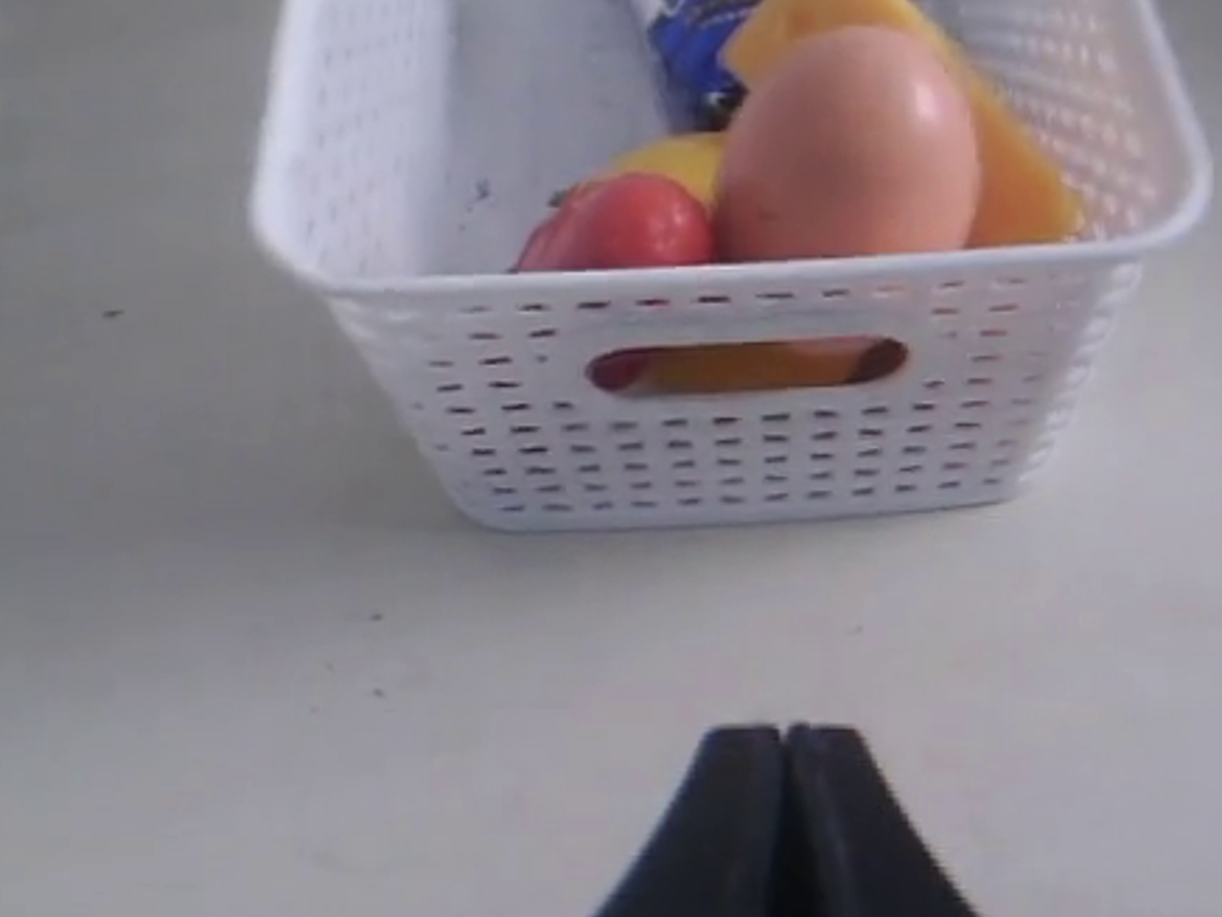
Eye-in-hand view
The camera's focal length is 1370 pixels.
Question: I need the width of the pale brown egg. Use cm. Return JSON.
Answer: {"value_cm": 3.9}

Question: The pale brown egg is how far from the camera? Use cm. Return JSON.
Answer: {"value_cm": 21.2}

